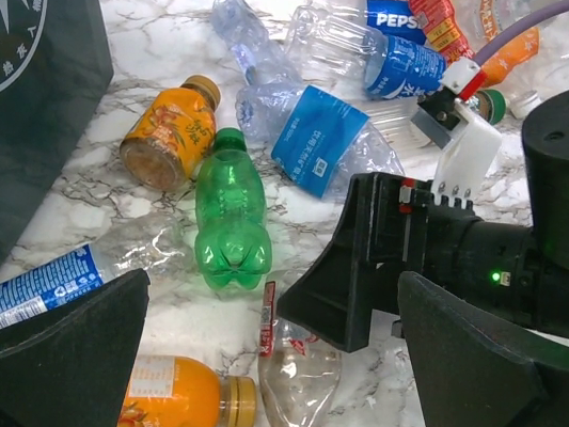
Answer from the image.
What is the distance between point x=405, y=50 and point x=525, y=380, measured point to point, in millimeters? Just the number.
418
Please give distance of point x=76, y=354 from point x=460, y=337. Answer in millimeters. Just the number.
90
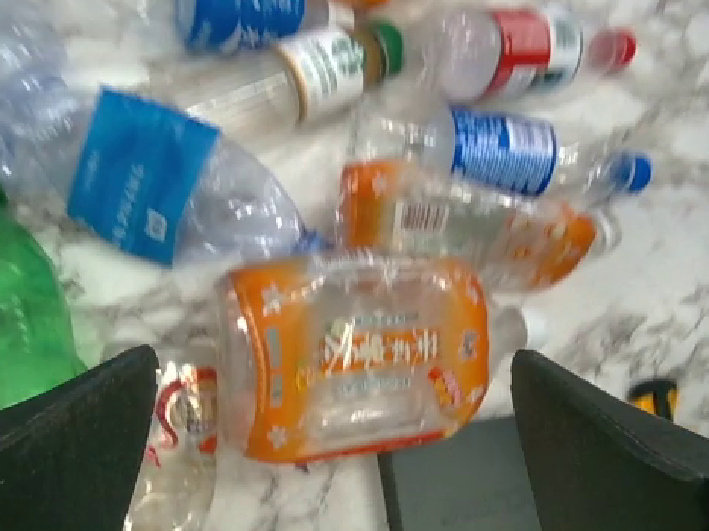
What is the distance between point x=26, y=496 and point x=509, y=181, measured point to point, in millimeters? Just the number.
364
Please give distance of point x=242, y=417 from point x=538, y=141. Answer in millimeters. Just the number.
266
